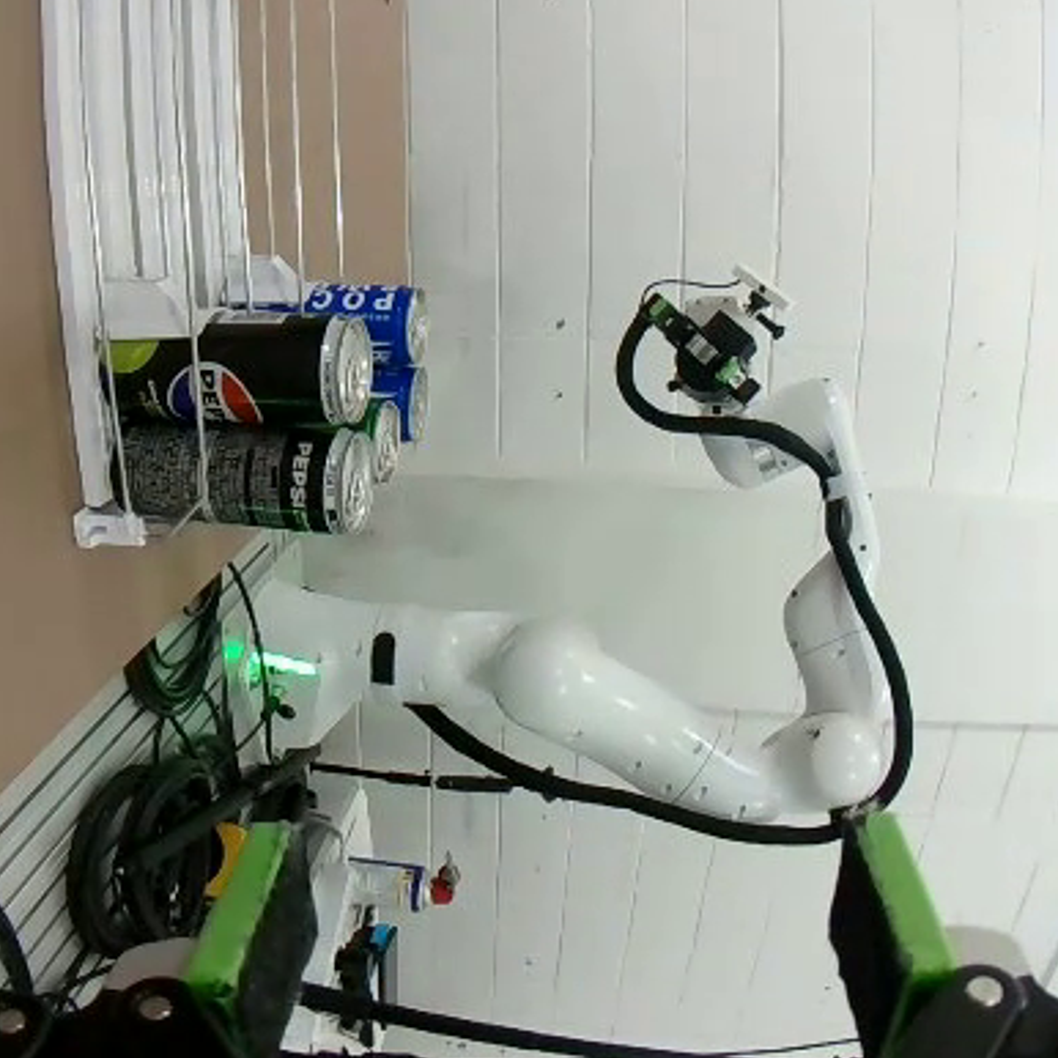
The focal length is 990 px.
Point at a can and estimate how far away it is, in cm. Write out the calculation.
Pixel: (269, 365)
Endpoints: (111, 367), (371, 367)
Span in pixels = 371 - 111 = 260 px
True span: about 13.5 cm
Depth = focal length * true span / span in pixels = 990 * 13.5 / 260 = 51.4 cm
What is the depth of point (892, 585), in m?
1.936
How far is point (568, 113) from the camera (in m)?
1.805
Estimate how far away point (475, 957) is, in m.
2.493
